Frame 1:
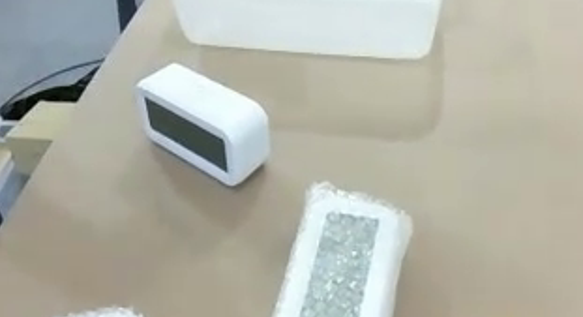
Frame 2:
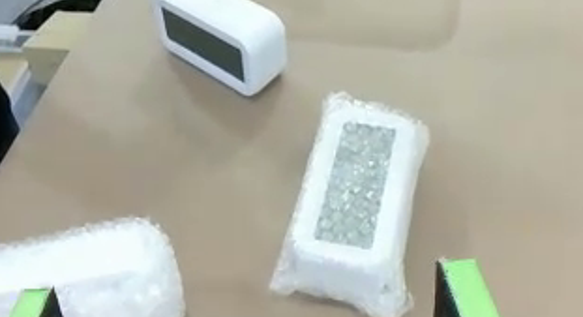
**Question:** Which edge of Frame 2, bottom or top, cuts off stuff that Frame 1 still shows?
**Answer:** Top

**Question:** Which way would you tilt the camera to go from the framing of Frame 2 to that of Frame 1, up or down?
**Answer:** Up

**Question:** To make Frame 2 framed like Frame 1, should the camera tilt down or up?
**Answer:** Up

